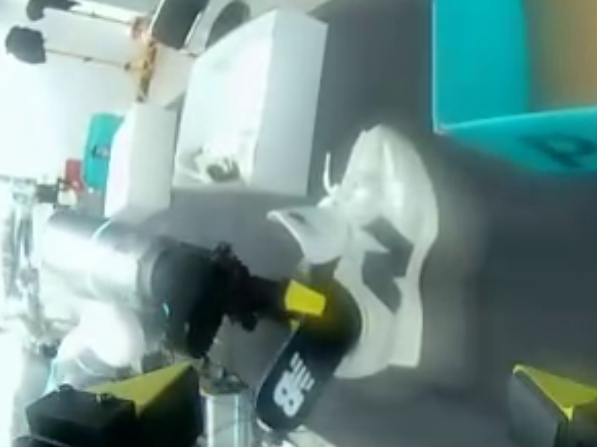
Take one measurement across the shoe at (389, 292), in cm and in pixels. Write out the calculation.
Actual size ≈ 22.3 cm
Edge pixels: (342, 180), (418, 362)
Size in the image = √((418 − 342)² + (362 − 180)²) = 197 px
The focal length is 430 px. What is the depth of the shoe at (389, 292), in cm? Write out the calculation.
Depth = focal length × actual size / size in the image = 430 × 22.3 / 197 = 48.7 cm
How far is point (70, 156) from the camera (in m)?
3.658
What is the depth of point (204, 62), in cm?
83.7
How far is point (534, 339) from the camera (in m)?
0.376
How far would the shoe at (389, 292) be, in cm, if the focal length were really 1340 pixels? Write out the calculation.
Depth = focal length × actual size / size in the image = 1340 × 22.3 / 197 = 151.7 cm
